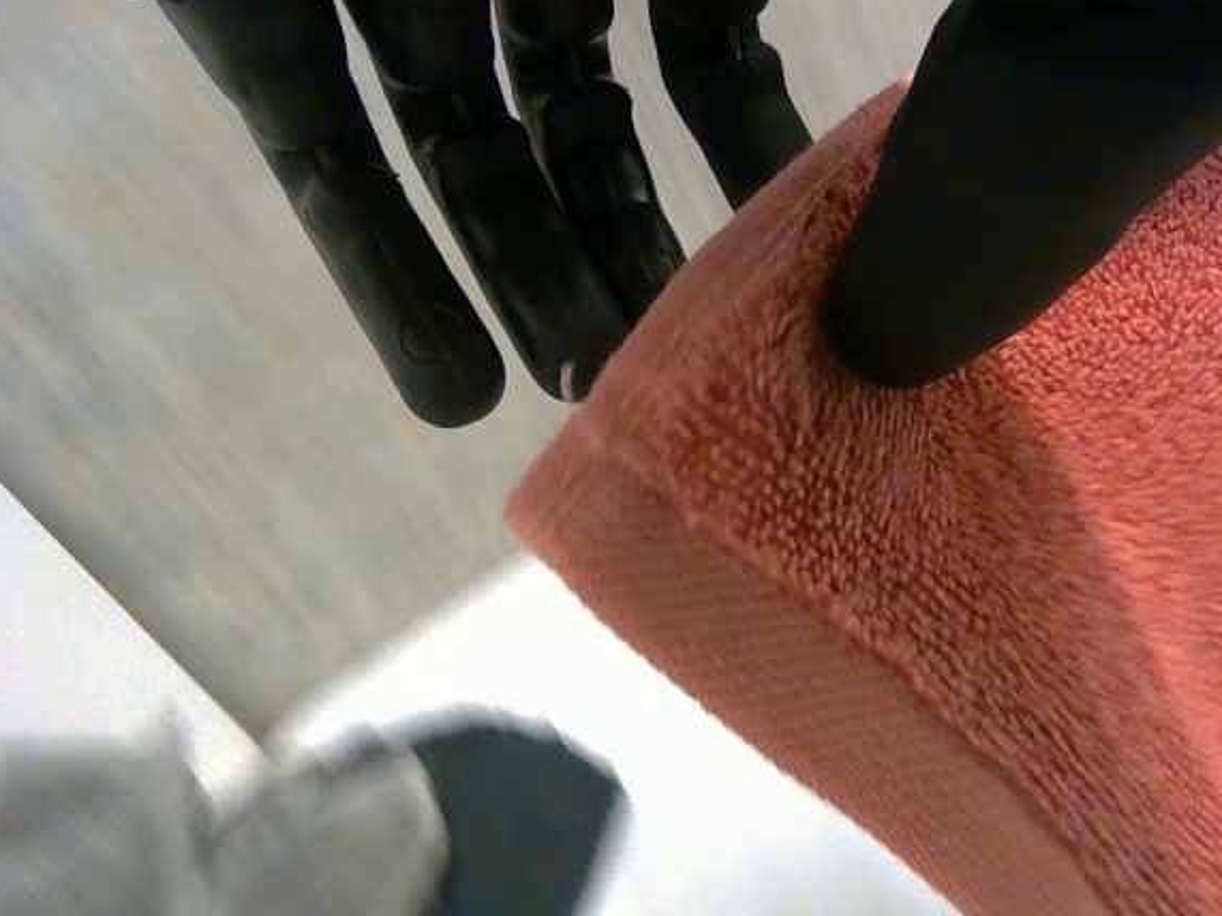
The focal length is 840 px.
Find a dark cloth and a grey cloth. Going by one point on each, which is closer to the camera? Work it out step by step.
Dark cloth: at (503, 820), depth ≈ 38.3 cm
Grey cloth: at (140, 842), depth ≈ 33.8 cm
Comparison: 33.8 < 38.3
Closer to the camera: grey cloth
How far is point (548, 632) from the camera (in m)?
0.617
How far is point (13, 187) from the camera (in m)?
0.577
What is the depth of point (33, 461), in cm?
61.8
